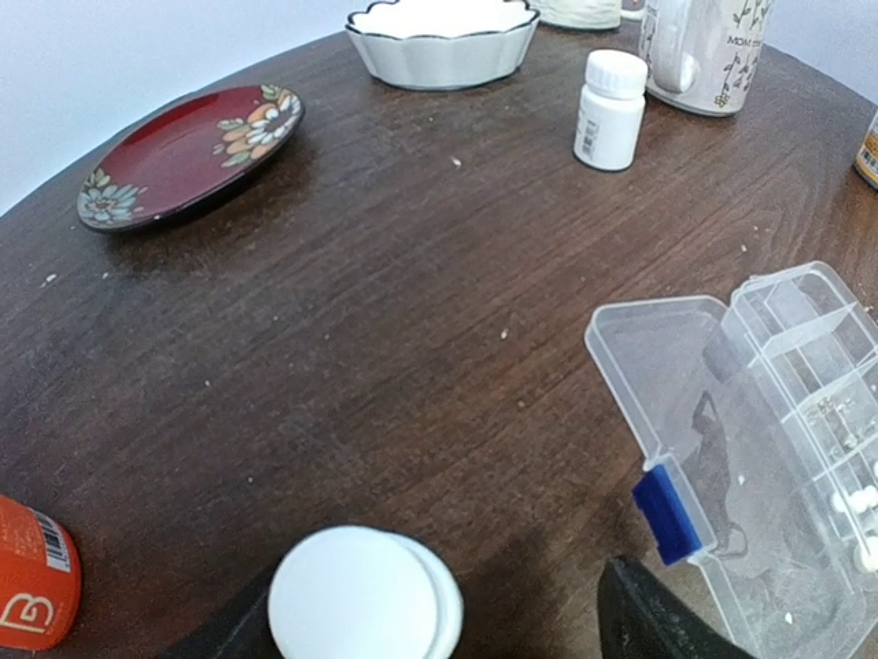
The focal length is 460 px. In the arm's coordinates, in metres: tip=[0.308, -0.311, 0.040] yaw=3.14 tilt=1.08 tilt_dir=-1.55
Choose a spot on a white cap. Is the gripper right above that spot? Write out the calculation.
White cap: pixel (364, 599)
Spot straight below the gripper: (456, 583)
Offset right in the image ≈ -0.014 m
Offset up in the image ≈ -0.007 m
Image right, in the arm's axes = (cos(yaw), sin(yaw)) = (cos(3.14), sin(3.14)) = (-1.000, 0.002)
Image up, in the arm's axes = (-sin(yaw), cos(yaw)) = (-0.002, -1.000)
Move = offset right · image right + offset up · image up = -0.014 · (-1.000, 0.002) + (-0.007) · (-0.002, -1.000) = (0.014, 0.007) m
Target = tip + move = (0.308, -0.311) + (0.014, 0.007) = (0.322, -0.304) m
Distance to move = √(0.014² + 0.007²) = 0.016 m
Lined up (within 0.02 m)? 0.016 < 0.02, so yes
